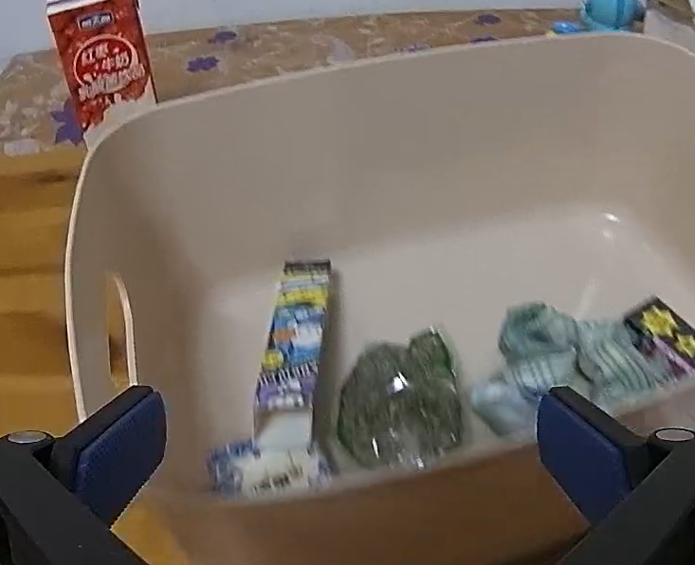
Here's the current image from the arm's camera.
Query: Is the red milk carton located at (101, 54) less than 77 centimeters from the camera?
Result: Yes.
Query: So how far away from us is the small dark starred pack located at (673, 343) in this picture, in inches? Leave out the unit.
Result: 12.0
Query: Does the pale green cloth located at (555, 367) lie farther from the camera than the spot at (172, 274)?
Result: No.
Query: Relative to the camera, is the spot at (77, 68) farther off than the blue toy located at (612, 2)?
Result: No.
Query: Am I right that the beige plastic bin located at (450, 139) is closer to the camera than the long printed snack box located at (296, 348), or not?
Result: No.
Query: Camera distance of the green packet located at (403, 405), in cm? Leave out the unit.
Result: 28.7
